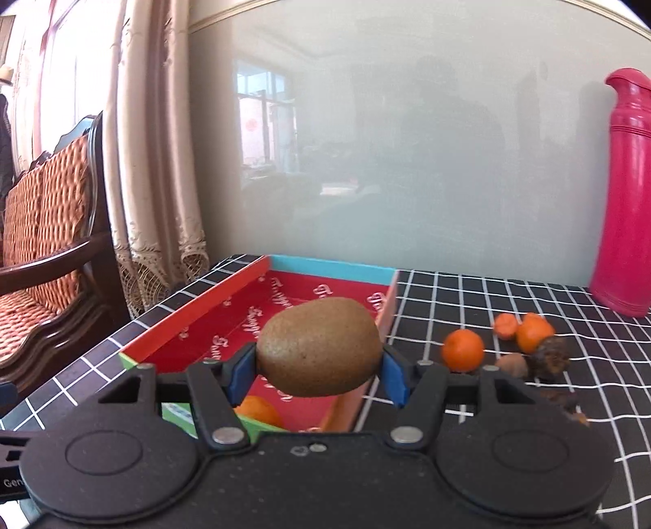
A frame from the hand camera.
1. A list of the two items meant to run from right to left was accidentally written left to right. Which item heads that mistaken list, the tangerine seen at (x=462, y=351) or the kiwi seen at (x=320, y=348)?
the kiwi
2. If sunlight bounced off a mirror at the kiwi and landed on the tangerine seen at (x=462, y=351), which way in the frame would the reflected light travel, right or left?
right
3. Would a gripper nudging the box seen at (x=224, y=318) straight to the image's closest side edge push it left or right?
left
